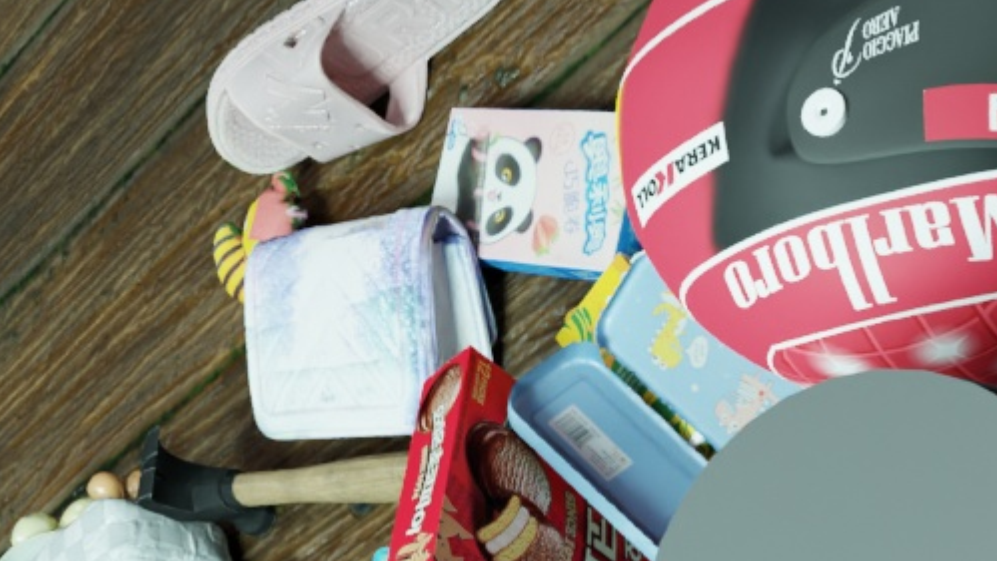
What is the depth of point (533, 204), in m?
1.004
